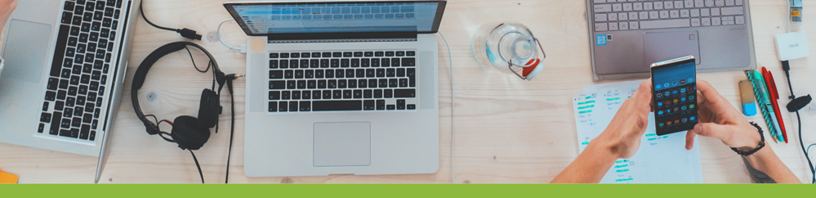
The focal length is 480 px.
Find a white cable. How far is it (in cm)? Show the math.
Pixel: (452, 105)
Edge pixels: (440, 31), (455, 182)
Apparent size = sqrt((455 - 440)^2 + (182 - 31)^2) = 152 px
Actual size ≈ 28.7 cm
Distance = focal length * actual size / apparent size = 480 * 28.7 / 152 = 90.6 cm
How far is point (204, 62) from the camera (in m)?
0.922
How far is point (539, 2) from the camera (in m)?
0.940
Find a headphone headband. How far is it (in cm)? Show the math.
Pixel: (147, 67)
Edge pixels: (133, 104), (199, 45)
Apparent size = sqrt((199 - 133)^2 + (104 - 45)^2) = 89 px
Actual size ≈ 16.4 cm
Distance = focal length * actual size / apparent size = 480 * 16.4 / 89 = 88.4 cm
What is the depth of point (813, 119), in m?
0.920
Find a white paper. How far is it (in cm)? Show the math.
Pixel: (651, 149)
Edge pixels: (574, 95), (702, 182)
Apparent size = sqrt((702 - 574)^2 + (182 - 95)^2) = 155 px
Actual size ≈ 28.8 cm
Distance = focal length * actual size / apparent size = 480 * 28.8 / 155 = 89.2 cm
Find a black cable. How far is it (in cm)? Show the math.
Pixel: (230, 123)
Edge pixels: (228, 182), (232, 74)
Apparent size = sqrt((232 - 228)^2 + (182 - 74)^2) = 108 px
Actual size ≈ 20.1 cm
Distance = focal length * actual size / apparent size = 480 * 20.1 / 108 = 89.3 cm
